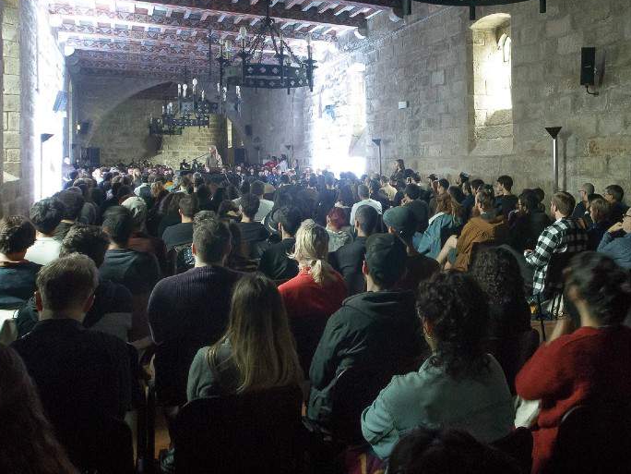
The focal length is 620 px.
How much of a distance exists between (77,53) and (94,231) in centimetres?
1692

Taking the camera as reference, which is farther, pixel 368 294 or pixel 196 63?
pixel 196 63

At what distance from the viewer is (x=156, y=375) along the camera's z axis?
2.76 metres

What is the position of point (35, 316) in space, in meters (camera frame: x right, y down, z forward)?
(-1.10, 0.31, 2.67)

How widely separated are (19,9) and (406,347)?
28.4ft

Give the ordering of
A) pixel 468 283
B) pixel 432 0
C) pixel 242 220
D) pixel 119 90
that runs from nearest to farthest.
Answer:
pixel 468 283 < pixel 432 0 < pixel 242 220 < pixel 119 90

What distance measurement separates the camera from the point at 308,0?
1193 cm

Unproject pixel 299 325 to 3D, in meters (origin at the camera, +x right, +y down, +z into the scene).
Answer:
(-0.06, 0.41, 2.92)

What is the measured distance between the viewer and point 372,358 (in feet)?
7.39

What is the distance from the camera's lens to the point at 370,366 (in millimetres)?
2249

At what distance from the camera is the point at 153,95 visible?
1061 inches

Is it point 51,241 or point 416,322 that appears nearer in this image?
point 416,322

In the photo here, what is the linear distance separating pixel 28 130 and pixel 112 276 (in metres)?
6.87

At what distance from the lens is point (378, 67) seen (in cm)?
1308

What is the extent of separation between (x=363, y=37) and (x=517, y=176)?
6315 millimetres

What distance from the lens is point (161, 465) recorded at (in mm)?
2200

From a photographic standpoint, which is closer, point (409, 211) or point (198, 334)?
point (198, 334)

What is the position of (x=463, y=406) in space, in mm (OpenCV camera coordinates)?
(427, 484, 1758)

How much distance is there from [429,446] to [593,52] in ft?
24.2

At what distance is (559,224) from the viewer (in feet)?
13.1

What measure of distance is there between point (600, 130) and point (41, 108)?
9183mm

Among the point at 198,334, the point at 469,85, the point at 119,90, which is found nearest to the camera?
the point at 198,334

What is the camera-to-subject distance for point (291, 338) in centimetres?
210
